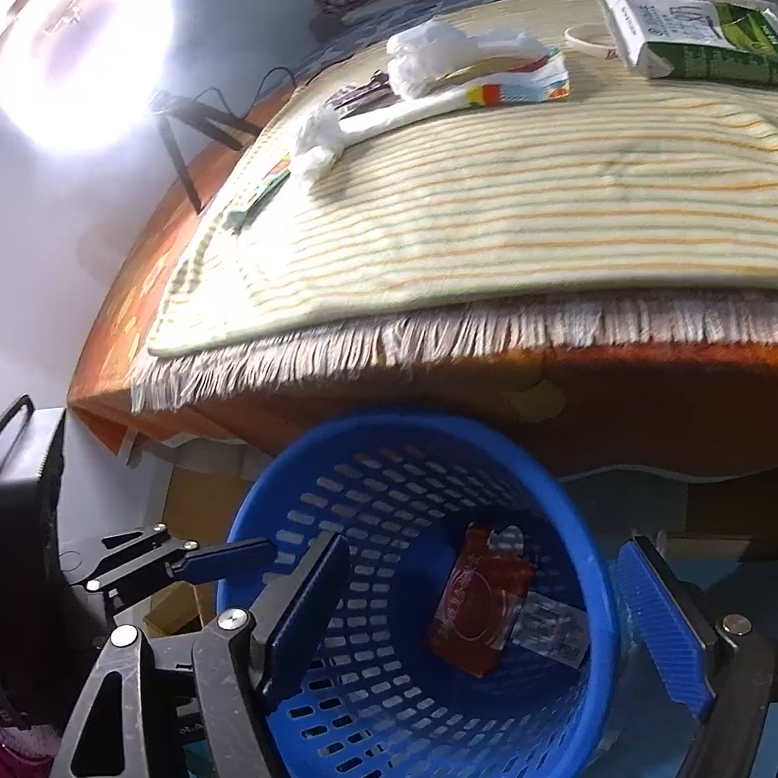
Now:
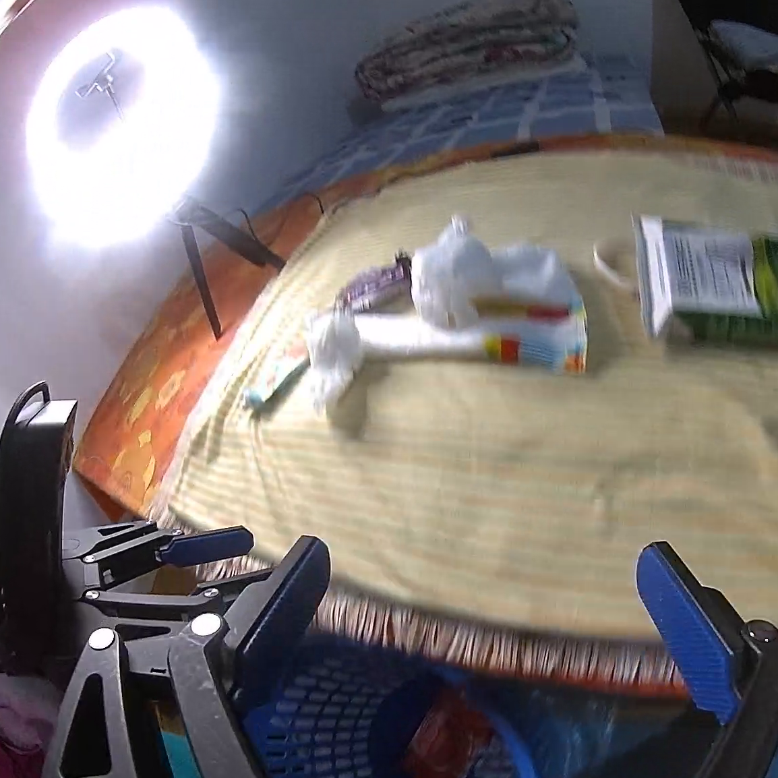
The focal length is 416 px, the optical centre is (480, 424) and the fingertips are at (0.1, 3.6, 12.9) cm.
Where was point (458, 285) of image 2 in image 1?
[434, 47]
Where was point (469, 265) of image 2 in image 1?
[443, 34]
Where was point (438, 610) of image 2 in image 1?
[438, 302]
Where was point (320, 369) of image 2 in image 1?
[301, 155]
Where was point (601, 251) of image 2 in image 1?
[572, 33]
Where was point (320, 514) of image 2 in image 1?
[303, 270]
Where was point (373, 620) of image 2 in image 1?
[360, 343]
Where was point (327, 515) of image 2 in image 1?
[310, 267]
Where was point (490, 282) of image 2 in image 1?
[465, 45]
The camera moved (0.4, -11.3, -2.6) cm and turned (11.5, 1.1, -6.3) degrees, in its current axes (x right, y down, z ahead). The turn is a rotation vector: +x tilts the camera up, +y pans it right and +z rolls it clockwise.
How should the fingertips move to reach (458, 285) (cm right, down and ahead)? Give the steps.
Same point in image 1: (434, 47)
Lens distortion: too large to triangulate
Estimated depth ≈ 24.7 cm
Right of the camera ≈ -1.3 cm
Down from the camera ≈ -8.6 cm
Offset = (right, down, depth) - fingertips = (-1.3, -8.6, 24.7) - (0.1, 3.6, 12.9) = (-1.4, -12.2, 11.8) cm
Between the fingers? no
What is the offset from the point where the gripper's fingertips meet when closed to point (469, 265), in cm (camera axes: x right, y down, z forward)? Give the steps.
Same point in image 1: (443, 34)
Lens distortion: too large to triangulate
Estimated depth ≈ 25.0 cm
Right of the camera ≈ -0.7 cm
Down from the camera ≈ -10.1 cm
Offset = (right, down, depth) - fingertips = (-0.7, -10.1, 25.0) - (0.1, 3.6, 12.9) = (-0.8, -13.7, 12.1) cm
Between the fingers? no
